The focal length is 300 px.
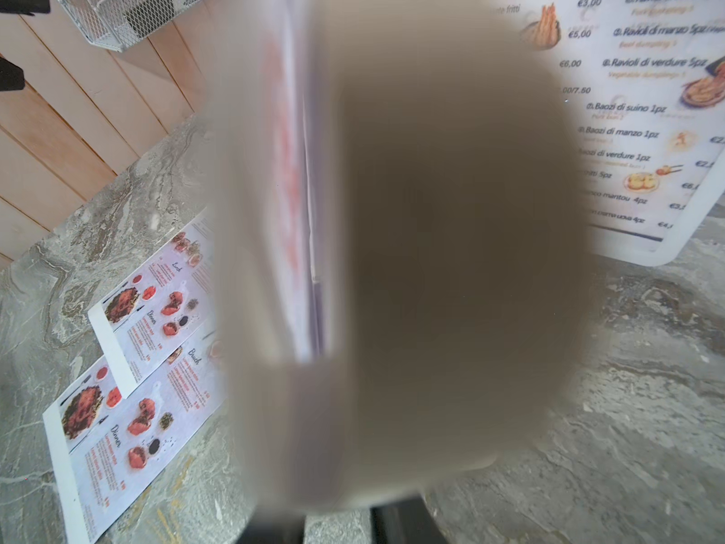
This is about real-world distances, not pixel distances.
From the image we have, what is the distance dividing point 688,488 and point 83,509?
368 mm

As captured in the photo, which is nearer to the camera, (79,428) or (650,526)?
(650,526)

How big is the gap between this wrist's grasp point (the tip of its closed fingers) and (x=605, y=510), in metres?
0.155

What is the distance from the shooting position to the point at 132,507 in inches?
8.00

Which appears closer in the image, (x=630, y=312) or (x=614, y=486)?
(x=614, y=486)

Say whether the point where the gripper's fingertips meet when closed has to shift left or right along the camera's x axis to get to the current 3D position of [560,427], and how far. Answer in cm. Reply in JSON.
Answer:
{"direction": "right", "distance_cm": 11.9}

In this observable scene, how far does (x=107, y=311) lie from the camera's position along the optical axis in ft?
1.018

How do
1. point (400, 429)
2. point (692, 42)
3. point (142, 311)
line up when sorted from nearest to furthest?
1. point (400, 429)
2. point (692, 42)
3. point (142, 311)

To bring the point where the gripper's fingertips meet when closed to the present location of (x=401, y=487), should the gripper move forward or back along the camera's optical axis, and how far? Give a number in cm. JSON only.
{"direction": "back", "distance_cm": 2.6}

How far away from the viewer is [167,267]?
32.9 centimetres

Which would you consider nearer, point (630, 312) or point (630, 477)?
point (630, 477)

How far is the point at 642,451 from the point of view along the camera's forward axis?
6.74 inches

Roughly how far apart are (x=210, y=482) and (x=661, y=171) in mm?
335

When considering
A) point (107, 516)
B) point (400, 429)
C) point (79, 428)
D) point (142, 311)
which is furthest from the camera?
point (142, 311)

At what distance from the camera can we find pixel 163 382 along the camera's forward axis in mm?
252

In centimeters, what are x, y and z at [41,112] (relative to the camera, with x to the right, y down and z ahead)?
(-46.6, -21.7, 40.5)

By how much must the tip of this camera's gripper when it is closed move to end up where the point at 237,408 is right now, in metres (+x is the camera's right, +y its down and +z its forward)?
(-0.088, 0.046, 0.127)

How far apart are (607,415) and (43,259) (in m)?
0.631

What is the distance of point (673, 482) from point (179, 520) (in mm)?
281

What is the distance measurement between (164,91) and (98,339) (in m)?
0.440

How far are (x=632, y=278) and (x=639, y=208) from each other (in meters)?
0.046

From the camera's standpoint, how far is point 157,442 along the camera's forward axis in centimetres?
22.5

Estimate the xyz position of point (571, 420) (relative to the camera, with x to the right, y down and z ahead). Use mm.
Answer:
(119, 79, 184)

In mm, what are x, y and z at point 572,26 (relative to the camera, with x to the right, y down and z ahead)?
(112, -123, 170)

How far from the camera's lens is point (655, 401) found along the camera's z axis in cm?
18.1

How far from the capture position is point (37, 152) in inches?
16.31

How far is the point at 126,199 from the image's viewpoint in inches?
17.03
